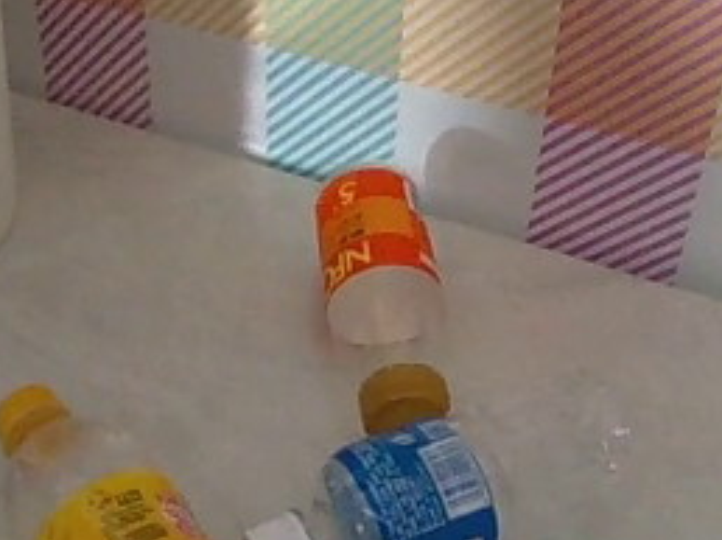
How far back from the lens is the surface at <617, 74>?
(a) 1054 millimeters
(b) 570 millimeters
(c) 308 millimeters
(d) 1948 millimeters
b
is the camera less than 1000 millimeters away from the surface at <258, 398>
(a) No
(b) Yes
b
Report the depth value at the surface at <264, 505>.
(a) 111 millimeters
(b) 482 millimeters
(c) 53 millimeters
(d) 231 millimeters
b
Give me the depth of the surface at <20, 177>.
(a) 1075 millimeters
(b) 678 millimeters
b
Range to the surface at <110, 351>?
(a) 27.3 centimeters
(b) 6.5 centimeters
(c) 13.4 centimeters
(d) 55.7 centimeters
d
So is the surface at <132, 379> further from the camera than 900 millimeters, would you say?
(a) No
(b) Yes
a
